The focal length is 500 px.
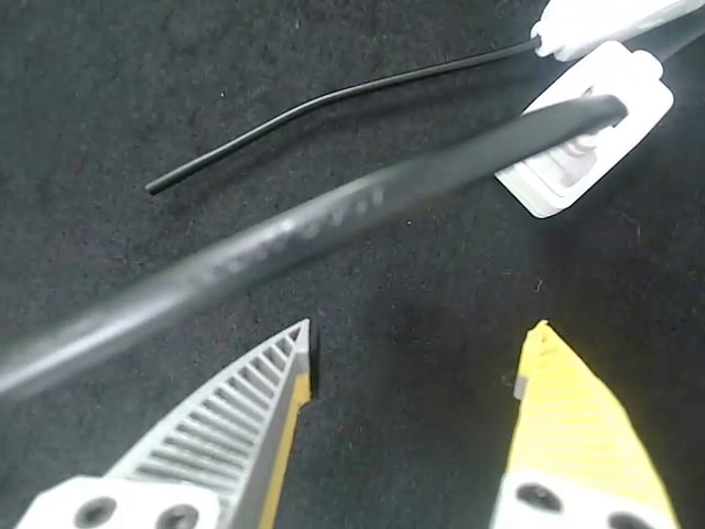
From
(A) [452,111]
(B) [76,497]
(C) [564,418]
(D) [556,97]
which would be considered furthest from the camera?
(A) [452,111]

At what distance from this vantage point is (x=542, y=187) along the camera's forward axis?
0.480 ft

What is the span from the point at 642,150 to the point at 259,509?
0.505 ft

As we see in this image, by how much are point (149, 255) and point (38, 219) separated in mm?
39

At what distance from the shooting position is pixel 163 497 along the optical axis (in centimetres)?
7.2

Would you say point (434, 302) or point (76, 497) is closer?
point (76, 497)

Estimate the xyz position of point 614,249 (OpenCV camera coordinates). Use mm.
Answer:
(87, -3, 159)

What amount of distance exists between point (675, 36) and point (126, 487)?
0.197 meters

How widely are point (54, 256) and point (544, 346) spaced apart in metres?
0.151

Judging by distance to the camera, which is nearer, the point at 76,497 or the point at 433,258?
the point at 76,497

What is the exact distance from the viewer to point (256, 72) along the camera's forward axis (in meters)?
0.167

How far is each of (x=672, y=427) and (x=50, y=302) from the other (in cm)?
20.2

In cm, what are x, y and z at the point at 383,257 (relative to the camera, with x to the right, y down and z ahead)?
(1.4, 0.0, 16.1)

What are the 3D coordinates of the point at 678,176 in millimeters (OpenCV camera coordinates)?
(107, -26, 160)

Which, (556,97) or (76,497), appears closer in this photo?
(76,497)

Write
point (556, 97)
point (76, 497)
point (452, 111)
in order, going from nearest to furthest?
point (76, 497) → point (556, 97) → point (452, 111)

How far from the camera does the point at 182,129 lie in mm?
167

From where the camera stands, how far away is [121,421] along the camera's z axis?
16.1 centimetres

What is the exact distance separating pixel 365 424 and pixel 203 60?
0.428 ft

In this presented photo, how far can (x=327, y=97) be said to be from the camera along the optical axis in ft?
0.534

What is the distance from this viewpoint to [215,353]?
161 millimetres

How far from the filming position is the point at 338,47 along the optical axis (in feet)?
0.545

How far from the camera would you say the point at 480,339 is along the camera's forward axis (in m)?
0.159
